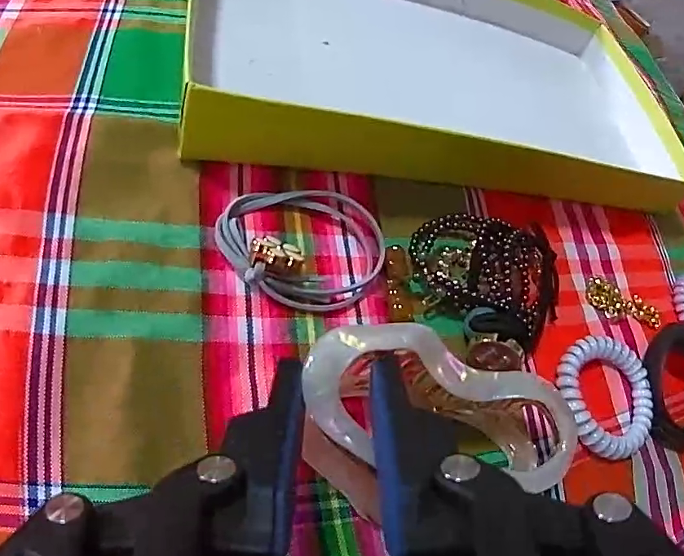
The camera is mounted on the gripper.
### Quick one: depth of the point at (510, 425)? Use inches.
About 6.1 inches from the camera.

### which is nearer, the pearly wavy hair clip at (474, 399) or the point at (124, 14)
The pearly wavy hair clip at (474, 399).

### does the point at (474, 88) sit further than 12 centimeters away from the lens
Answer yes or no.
yes

